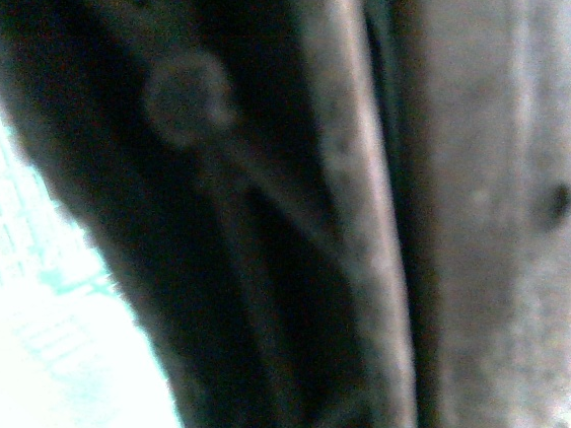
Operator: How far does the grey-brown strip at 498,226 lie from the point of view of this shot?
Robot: 2.7in.
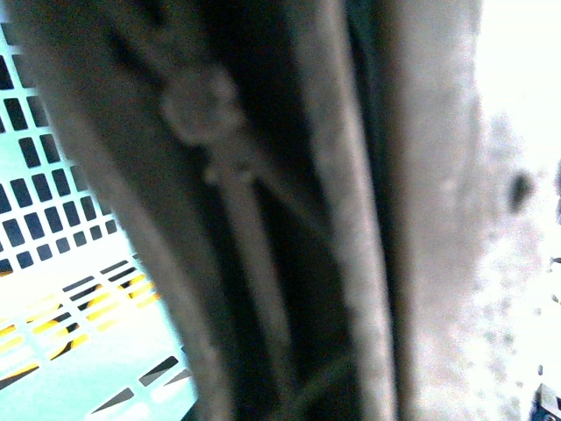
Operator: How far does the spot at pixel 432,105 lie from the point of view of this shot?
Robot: 2.5in.
